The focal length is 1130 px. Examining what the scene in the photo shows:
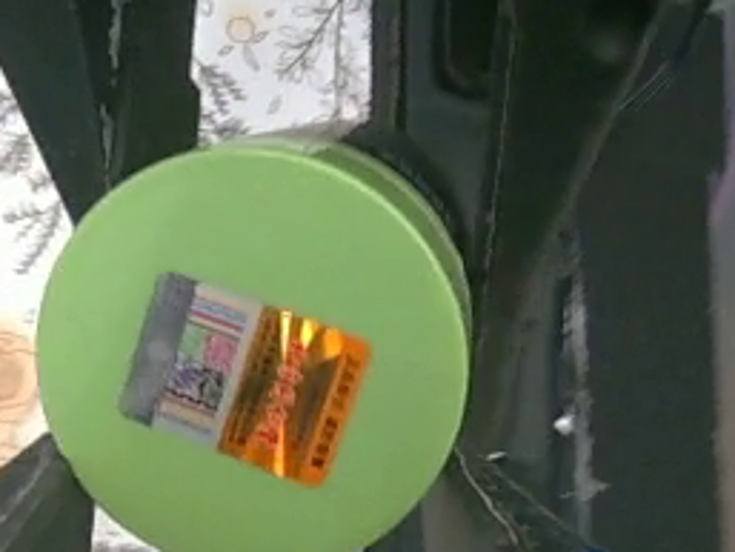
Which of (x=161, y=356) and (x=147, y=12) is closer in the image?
(x=161, y=356)

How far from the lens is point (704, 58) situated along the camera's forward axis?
43.4cm

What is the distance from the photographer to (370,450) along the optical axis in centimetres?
12.4

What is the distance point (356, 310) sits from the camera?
0.122 m

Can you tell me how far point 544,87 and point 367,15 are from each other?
0.256m

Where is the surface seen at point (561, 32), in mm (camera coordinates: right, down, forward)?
(23, -28, 136)

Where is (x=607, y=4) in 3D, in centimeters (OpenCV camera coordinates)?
(2.7, -3.1, 13.3)

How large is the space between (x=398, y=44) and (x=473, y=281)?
0.240 metres

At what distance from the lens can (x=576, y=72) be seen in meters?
0.140

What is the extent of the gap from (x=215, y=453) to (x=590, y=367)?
27.7cm

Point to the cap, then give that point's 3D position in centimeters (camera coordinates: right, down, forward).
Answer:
[255,353], at (-1.2, 0.9, 12.3)

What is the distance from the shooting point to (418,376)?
4.80 inches

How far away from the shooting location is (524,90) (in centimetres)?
14.1

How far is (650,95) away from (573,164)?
286 mm

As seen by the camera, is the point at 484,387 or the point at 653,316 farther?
the point at 653,316

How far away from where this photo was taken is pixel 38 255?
33.1 centimetres

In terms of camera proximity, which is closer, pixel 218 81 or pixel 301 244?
pixel 301 244

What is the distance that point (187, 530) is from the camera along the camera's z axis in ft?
0.419
